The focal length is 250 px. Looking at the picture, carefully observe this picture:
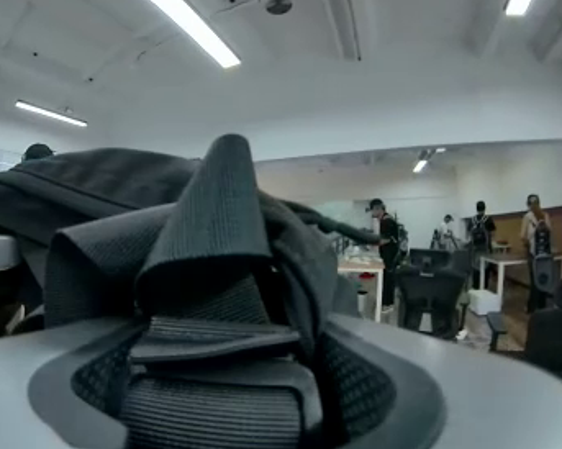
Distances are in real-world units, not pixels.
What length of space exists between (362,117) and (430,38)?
1369 mm

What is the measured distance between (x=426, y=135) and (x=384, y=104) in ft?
2.06

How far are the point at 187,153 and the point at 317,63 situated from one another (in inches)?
94.38

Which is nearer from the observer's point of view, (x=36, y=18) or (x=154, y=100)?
(x=36, y=18)

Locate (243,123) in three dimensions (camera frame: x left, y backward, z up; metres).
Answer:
(0.521, -3.331, 1.455)

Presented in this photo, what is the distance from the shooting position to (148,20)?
2.07 m

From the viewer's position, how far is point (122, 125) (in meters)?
4.20

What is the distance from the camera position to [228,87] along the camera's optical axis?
11.091 ft

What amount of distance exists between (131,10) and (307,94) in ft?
8.08

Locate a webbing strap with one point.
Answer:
[208, 399]

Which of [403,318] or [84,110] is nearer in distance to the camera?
[403,318]

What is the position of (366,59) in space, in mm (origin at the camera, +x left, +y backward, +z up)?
(-1185, -2761, 2085)

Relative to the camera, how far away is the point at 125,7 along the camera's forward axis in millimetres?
1784

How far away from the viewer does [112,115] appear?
4148 mm

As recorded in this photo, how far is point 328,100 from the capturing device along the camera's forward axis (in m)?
2.95

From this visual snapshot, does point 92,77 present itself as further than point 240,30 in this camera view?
Yes

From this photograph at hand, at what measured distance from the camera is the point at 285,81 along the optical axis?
311.2 cm

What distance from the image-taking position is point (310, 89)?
118.63 inches
